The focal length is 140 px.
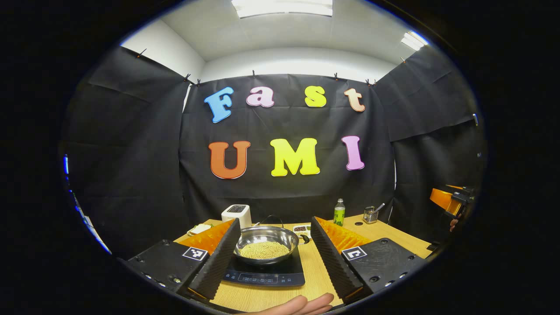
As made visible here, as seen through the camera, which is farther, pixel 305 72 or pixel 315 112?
pixel 305 72

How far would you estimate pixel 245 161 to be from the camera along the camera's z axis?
94.5 centimetres

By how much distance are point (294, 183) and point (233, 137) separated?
57.0cm

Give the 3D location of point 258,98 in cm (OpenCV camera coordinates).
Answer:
(-15.7, -55.4, 100.7)

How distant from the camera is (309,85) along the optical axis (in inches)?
40.26

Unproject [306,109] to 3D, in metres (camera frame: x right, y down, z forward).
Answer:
(0.218, -0.441, 0.999)

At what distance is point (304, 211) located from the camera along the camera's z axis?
898mm

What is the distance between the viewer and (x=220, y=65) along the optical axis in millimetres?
1492

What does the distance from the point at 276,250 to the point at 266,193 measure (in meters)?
0.517

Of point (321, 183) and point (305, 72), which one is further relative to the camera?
point (305, 72)

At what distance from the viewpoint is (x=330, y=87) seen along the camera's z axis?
40.18 inches

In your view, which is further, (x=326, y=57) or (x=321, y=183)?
(x=326, y=57)

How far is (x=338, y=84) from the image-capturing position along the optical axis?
40.34 inches

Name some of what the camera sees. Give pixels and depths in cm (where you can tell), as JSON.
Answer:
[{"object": "white toaster", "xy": [236, 215], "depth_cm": 60.7}, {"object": "metal cup", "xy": [370, 215], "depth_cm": 58.7}, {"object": "steel pot", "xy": [266, 243]}, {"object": "black induction cooktop", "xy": [262, 274]}, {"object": "small dark side handle", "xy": [305, 239], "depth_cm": 54.7}, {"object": "green bottle", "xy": [338, 212], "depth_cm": 62.7}]

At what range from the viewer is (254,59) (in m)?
1.447

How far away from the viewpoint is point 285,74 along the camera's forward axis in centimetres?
104.3

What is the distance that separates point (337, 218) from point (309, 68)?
1.666 m

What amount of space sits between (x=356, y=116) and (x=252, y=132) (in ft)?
2.756
